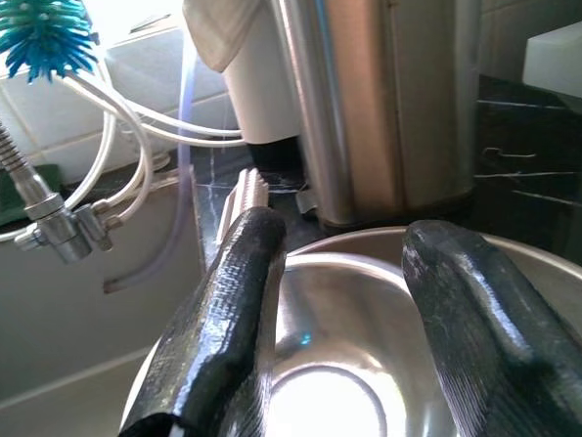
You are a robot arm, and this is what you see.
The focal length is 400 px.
the steel bowl located at (331, 397) distance from lens: 168 millimetres
depth to the tall steel canister located at (380, 94): 217 millimetres
camera depth of the spot at pixel (367, 430): 156 millimetres
